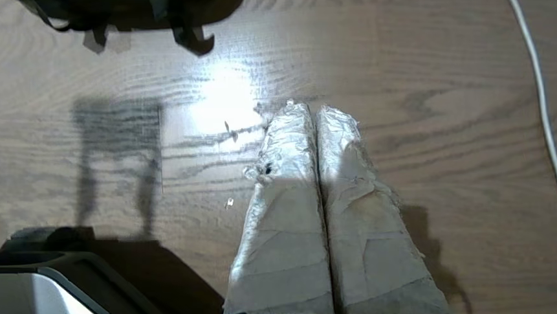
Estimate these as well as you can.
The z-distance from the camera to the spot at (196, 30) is 62 cm.
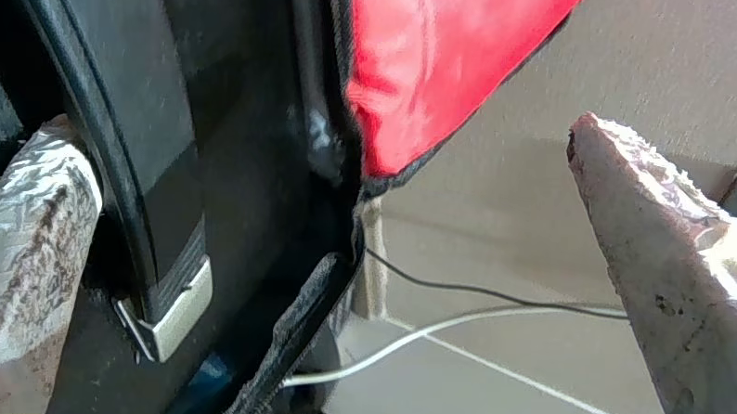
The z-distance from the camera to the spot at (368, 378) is 76 cm.
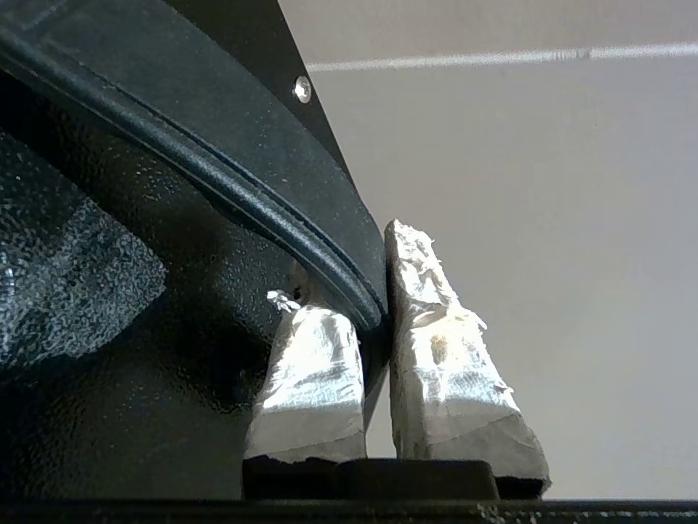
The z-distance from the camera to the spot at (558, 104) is 43 cm.
